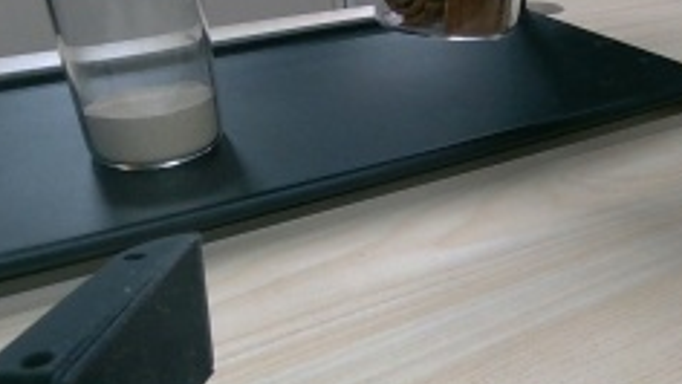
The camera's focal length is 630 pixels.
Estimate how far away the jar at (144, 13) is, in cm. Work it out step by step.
True span ≈ 5.3 cm
Endpoints: (54, 24), (201, 7)
Span in pixels = sqrt((201 - 54)^2 + (24 - 7)^2) = 148 px
Depth = focal length * true span / span in pixels = 630 * 5.3 / 148 = 22.6 cm
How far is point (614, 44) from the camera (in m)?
0.405
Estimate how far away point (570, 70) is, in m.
0.365
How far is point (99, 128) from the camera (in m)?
0.252
